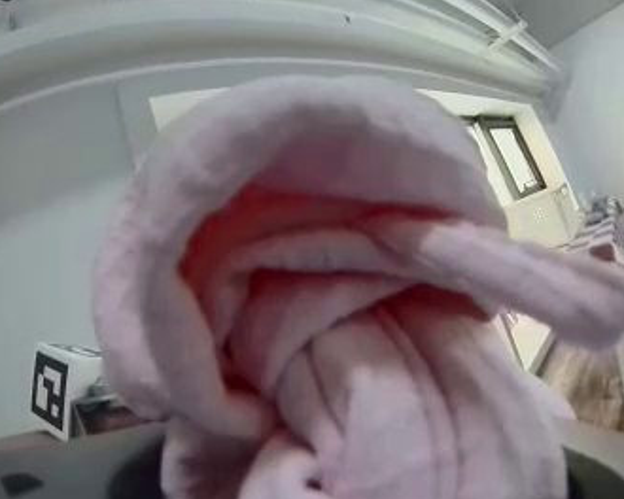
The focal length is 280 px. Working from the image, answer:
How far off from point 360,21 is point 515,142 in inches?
104.85

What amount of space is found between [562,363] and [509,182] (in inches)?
66.05

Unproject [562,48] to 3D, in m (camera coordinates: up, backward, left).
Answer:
(2.774, -2.465, -3.168)

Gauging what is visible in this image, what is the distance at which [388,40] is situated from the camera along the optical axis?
1310mm

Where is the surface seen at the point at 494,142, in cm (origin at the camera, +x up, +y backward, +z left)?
(102.1, -223.1, -165.1)

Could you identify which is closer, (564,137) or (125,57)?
(125,57)

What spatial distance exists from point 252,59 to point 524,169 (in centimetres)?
305.3

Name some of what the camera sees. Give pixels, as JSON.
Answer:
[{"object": "pink cloth", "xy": [354, 409]}]

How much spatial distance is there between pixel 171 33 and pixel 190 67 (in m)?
0.14

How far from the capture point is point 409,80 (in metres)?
1.46

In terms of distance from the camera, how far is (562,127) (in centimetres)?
288.4

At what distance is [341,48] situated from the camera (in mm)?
1274

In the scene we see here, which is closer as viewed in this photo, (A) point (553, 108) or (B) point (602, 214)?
(B) point (602, 214)

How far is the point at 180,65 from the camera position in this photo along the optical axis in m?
0.91

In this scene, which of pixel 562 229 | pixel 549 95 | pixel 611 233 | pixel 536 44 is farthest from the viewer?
pixel 549 95

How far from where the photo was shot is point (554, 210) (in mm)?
815

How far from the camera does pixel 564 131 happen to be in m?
2.88

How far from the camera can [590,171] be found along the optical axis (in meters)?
2.74
